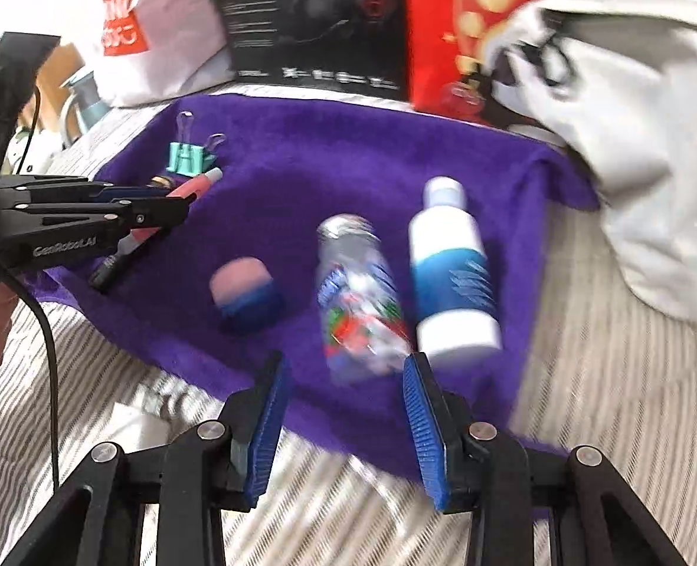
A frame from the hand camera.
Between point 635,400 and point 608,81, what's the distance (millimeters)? 169 millimeters
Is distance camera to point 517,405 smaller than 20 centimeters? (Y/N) Y
